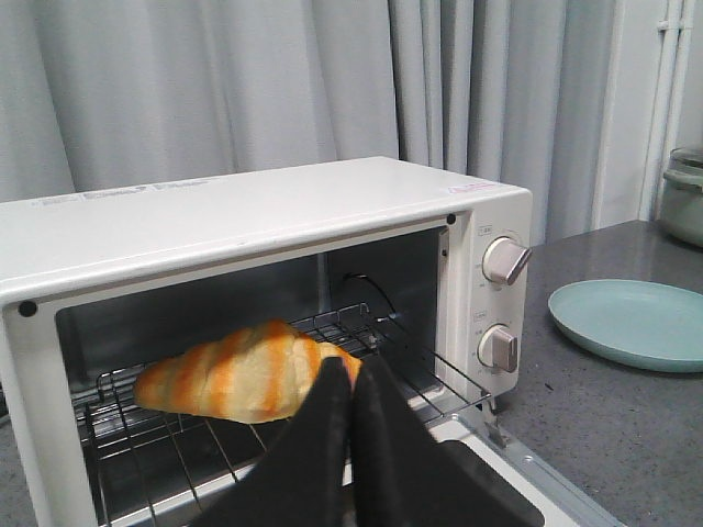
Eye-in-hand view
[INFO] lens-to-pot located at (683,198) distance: 0.824 metres
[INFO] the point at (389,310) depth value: 0.476 metres
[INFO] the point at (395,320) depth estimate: 0.467 metres
